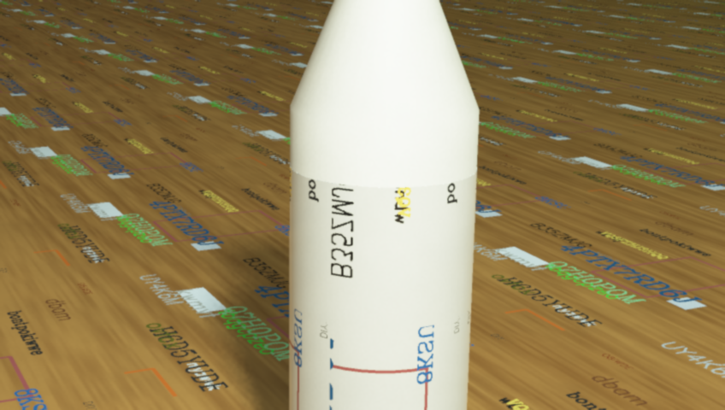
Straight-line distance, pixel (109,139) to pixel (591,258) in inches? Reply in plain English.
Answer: Around 15.8 inches.
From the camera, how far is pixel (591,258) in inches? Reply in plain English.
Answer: It's roughly 23.4 inches from the lens.
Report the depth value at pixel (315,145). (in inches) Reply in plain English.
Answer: It's roughly 12.5 inches from the lens.
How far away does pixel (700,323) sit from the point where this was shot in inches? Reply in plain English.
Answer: Its depth is about 19.9 inches.
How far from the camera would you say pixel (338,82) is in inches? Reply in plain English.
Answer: Depth: 12.4 inches.
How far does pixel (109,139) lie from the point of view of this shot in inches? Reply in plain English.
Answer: Depth: 33.7 inches.
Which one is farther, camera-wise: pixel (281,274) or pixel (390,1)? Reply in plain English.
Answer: I'd go with pixel (281,274).
